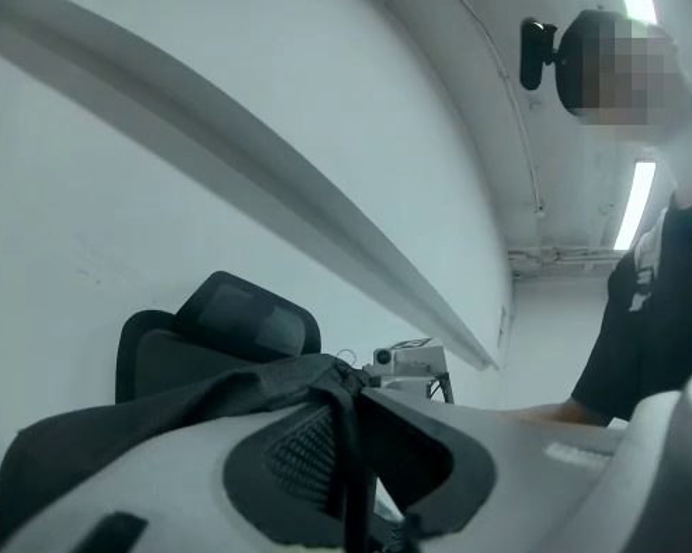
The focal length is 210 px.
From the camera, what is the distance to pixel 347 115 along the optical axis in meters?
0.60

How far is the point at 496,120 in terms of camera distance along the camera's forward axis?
4.565 ft

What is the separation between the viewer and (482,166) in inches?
72.91

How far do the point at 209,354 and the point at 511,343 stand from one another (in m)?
4.36

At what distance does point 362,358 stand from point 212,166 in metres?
0.86

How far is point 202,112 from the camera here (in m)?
0.42

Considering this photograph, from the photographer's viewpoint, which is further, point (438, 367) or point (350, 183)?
point (350, 183)

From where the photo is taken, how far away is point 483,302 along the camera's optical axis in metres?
1.64

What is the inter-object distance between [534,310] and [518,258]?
3.569ft

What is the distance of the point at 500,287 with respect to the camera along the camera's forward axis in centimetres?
227.1

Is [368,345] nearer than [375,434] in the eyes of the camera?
No

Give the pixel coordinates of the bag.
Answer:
[171,418]

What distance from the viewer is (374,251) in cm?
84.3

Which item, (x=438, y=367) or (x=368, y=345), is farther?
(x=368, y=345)

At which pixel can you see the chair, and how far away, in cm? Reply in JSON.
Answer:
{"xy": [235, 319], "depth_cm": 46.9}

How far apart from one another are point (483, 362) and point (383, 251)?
2.44m

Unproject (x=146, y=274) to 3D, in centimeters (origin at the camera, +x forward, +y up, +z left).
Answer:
(38.8, 1.2, 46.7)

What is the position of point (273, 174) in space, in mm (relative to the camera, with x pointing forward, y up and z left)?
(601, 314, 221)

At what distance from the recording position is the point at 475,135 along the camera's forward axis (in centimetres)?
160.8
